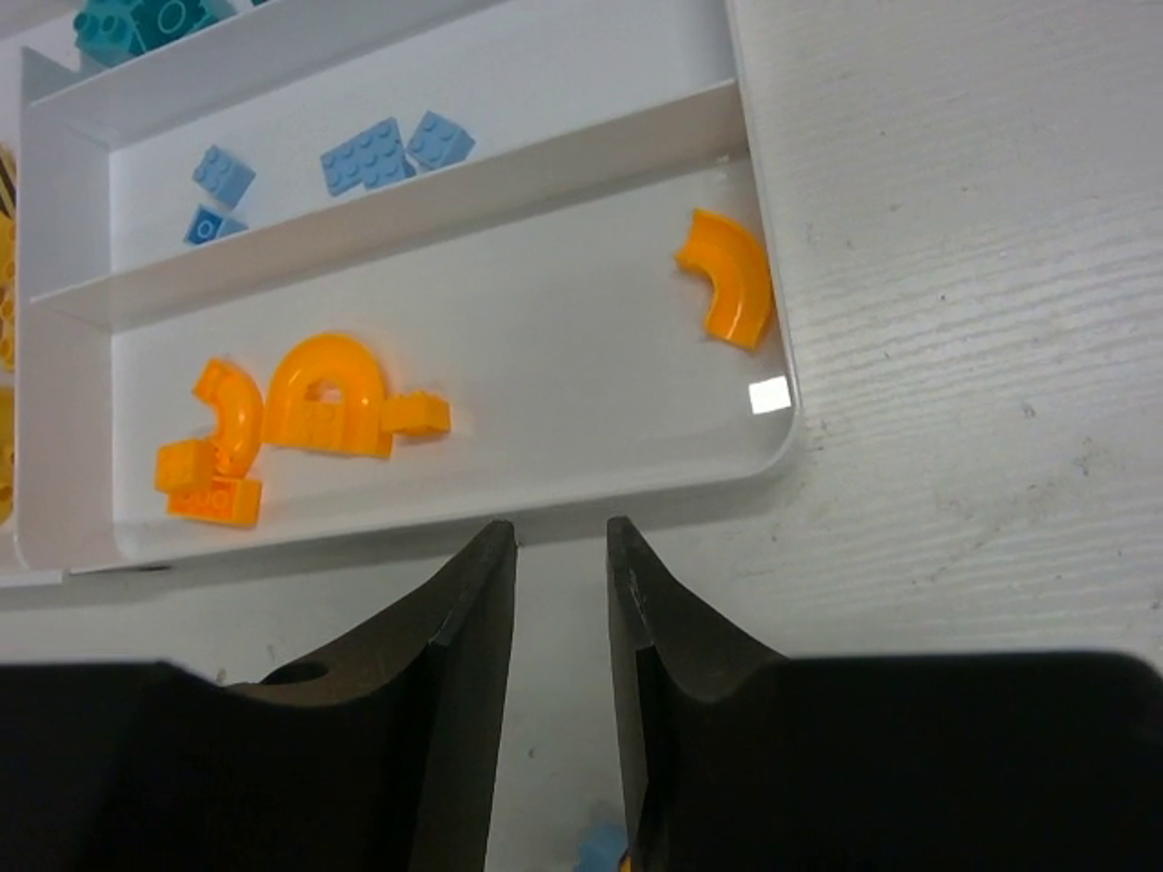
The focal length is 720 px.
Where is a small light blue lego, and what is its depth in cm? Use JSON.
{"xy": [220, 173], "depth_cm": 26.6}
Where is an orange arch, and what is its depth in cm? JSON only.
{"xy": [304, 418], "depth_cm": 24.2}
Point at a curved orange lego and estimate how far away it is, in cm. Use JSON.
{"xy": [720, 249], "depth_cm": 20.5}
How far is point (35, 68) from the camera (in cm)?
27.6
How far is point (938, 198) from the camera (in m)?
0.195
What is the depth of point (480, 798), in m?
0.106
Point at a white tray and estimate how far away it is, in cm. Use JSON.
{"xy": [511, 282], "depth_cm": 23.3}
